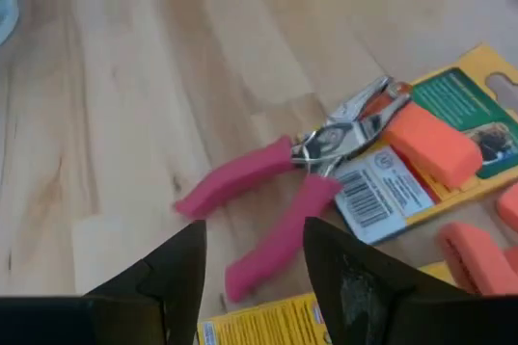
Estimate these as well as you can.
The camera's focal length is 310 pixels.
Would the eraser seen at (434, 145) appear on the left or right if this photo were shown unmirrored?
=> right
If this image were projected onto a see-through screen, is the eraser on the right or left for viewers on the projector's side?
=> right
